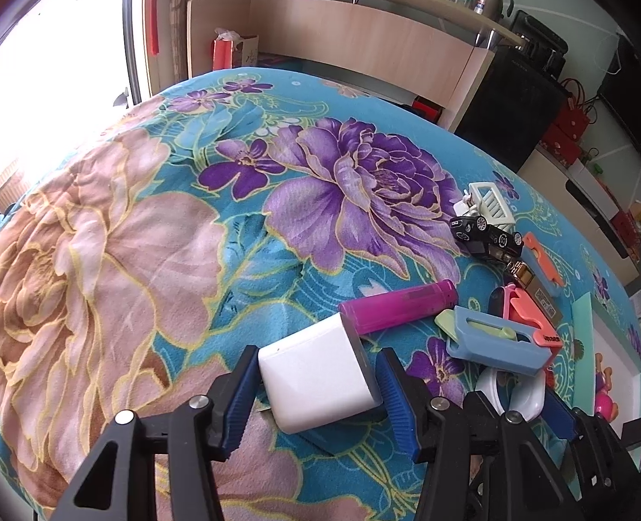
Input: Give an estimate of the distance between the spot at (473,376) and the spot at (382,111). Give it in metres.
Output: They're about 0.333 m apart.
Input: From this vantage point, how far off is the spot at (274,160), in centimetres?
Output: It's about 20.8 cm away.
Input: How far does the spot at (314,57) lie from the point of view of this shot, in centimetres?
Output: 115.0 cm from the camera.
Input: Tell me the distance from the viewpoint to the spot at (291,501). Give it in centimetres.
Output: I'd estimate 8.3 cm.
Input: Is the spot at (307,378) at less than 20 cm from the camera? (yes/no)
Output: yes
